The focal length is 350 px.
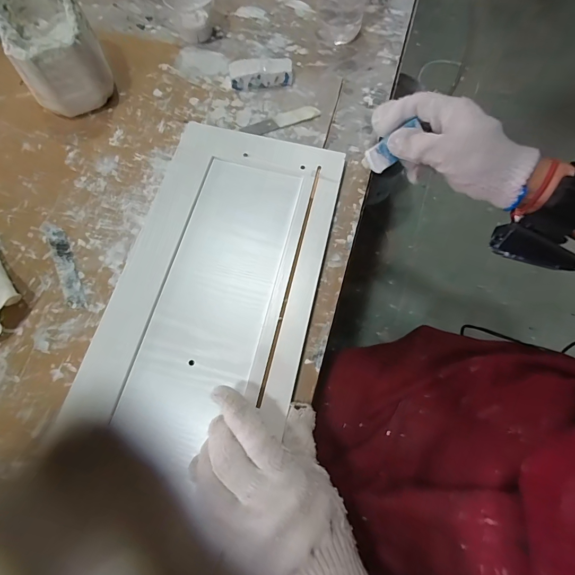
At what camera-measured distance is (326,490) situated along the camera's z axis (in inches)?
9.68

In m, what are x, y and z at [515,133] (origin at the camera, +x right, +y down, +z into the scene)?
(1.102, -0.746, 1.720)

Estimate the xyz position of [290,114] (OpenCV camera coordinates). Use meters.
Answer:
(0.003, -0.201, 0.400)

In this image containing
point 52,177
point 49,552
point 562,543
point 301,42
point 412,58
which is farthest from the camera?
point 412,58

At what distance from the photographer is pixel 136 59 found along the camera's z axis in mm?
425

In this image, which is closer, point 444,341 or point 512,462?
point 512,462

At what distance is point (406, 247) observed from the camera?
3.983 ft

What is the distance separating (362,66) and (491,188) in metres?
0.243

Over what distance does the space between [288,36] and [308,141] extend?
17.9cm

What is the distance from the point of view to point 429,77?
5.087 feet

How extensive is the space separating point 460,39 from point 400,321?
1.350 metres

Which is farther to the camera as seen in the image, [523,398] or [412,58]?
[412,58]

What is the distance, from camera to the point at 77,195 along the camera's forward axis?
355 millimetres

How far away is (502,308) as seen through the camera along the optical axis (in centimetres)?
117.2

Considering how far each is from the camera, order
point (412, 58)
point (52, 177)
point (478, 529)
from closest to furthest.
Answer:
point (478, 529)
point (52, 177)
point (412, 58)

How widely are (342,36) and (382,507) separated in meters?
0.529

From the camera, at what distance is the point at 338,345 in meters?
1.119

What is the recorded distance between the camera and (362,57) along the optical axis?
444 millimetres

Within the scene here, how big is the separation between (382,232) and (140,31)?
3.048 feet

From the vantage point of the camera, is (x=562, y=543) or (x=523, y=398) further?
(x=523, y=398)

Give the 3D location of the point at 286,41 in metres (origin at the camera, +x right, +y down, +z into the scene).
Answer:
(-0.002, -0.321, 0.450)

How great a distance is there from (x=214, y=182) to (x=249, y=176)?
38 mm

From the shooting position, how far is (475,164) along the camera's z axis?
0.308 m
